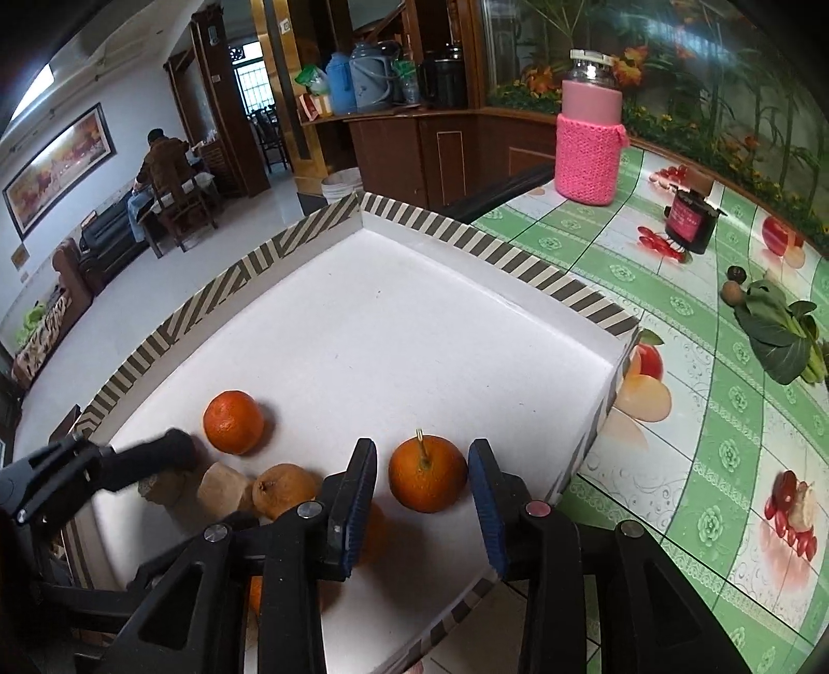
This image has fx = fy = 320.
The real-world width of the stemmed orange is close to 31 millimetres.
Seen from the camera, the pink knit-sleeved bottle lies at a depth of 248 millimetres.
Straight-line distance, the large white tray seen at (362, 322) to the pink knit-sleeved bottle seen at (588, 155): 299 millimetres.
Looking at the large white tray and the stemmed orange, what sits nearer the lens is the stemmed orange.
